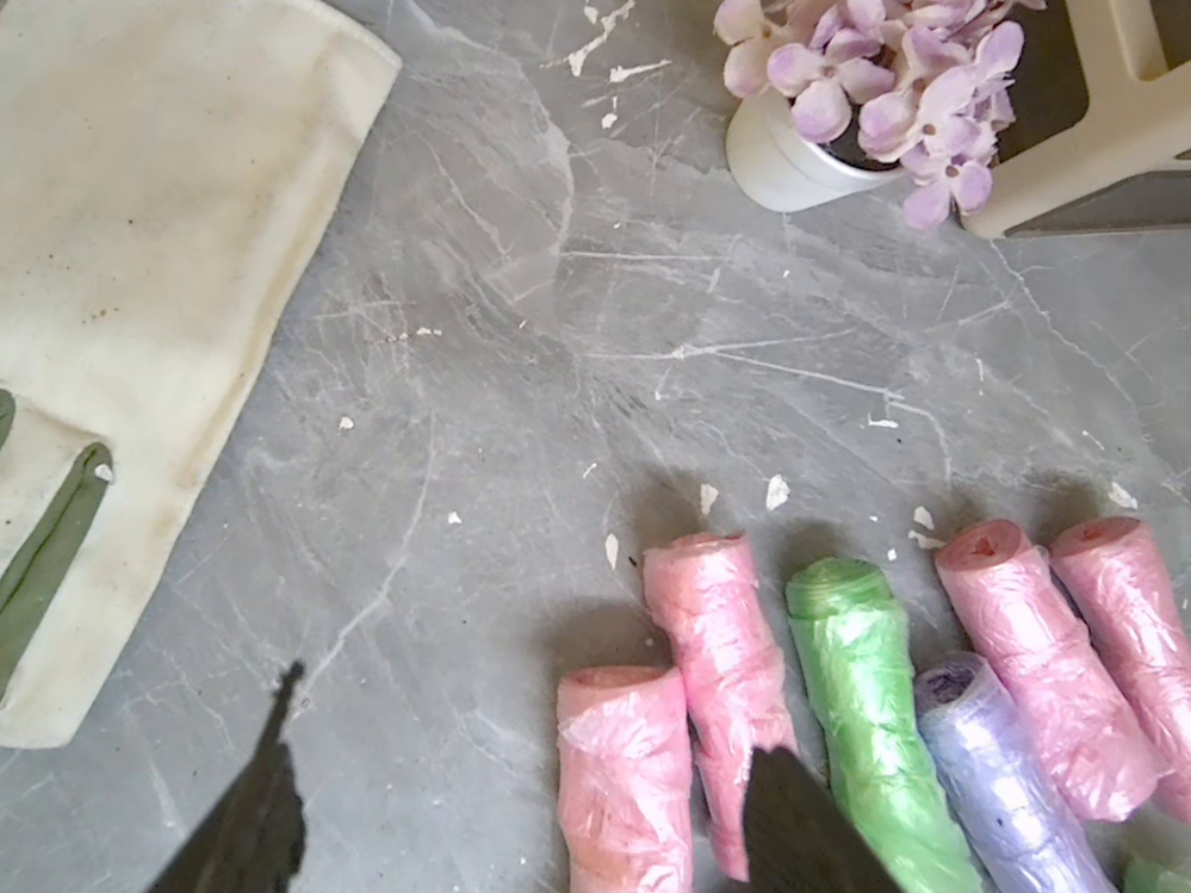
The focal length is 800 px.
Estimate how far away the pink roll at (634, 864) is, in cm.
25.2
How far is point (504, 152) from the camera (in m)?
0.319
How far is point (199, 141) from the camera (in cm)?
28.4
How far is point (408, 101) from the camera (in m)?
0.314
